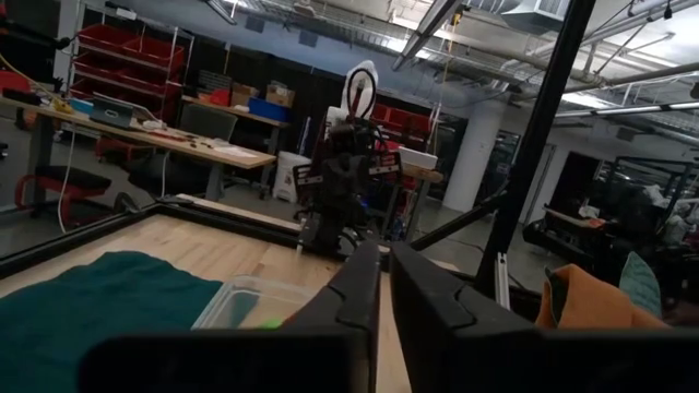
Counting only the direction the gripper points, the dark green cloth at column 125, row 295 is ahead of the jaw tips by 26.9 cm.
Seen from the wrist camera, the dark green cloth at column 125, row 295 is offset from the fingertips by 29.2 cm to the left.
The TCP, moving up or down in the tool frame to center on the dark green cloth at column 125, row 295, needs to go 20.4 cm down.
